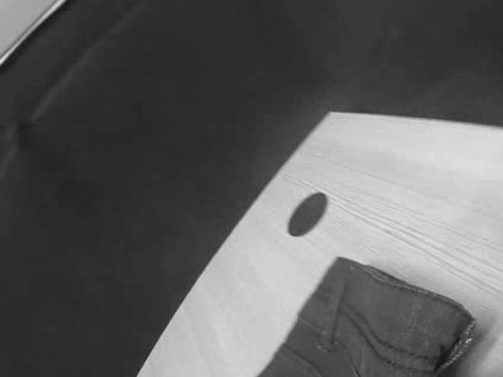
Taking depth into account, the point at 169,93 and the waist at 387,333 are 37.8 centimeters apart.
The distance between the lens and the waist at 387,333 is 17.6 centimeters.
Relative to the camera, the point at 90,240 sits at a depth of 43.8 centimeters.
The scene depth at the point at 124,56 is 39.6 centimeters.
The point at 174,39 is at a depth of 41.3 centimeters.
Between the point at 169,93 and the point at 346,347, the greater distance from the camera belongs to the point at 169,93.
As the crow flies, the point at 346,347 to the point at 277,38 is 42.1 centimeters.
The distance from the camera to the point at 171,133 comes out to 45.0 centimeters.
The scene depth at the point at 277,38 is 46.2 centimeters.
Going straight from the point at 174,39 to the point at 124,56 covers 6.3 centimeters.
